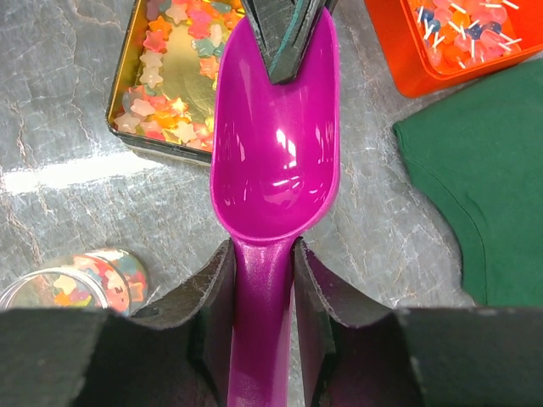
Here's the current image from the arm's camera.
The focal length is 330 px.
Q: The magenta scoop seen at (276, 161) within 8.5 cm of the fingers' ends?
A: yes
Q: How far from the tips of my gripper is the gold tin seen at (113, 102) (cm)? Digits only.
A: 21.4
